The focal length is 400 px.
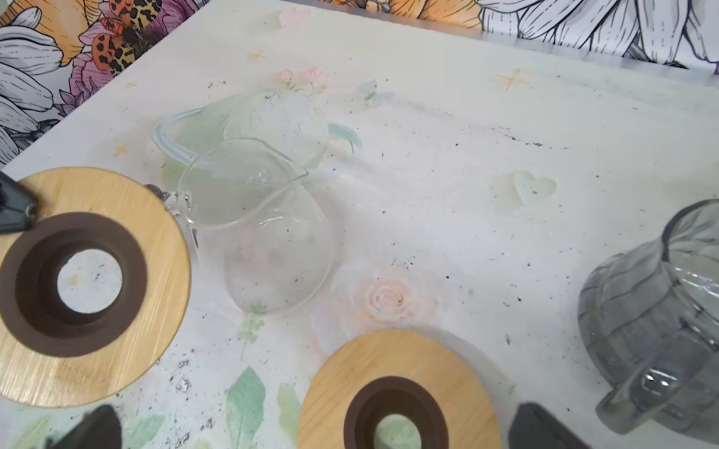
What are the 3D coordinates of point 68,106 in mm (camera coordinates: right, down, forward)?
(-467, -176, 581)

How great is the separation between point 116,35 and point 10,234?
585 millimetres

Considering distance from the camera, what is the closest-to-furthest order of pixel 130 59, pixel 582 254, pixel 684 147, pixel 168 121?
pixel 582 254, pixel 684 147, pixel 168 121, pixel 130 59

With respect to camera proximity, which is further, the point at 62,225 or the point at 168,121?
the point at 168,121

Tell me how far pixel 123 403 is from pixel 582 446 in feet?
1.083

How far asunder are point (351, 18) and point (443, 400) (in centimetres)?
47.5

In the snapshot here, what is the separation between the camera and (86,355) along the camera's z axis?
16.4cm

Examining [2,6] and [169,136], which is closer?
[2,6]

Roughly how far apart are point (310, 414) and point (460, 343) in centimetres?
11.5

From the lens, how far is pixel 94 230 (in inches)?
6.84

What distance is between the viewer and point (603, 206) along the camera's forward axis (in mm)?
343

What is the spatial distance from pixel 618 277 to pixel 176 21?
0.748 metres

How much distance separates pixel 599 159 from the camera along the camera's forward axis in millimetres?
367

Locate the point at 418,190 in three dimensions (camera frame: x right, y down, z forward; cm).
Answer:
(5.2, -3.0, 37.5)

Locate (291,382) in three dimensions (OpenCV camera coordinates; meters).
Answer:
(-0.052, 0.109, 0.298)

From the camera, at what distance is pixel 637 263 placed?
0.247 metres

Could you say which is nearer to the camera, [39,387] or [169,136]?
[39,387]

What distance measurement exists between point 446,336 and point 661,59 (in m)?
0.368

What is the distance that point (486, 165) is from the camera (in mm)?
380

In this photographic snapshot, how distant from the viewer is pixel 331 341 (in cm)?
31.1

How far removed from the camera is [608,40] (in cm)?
45.2

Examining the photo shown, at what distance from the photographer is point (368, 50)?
1.649 ft

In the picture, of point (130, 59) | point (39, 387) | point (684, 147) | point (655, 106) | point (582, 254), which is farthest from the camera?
point (130, 59)
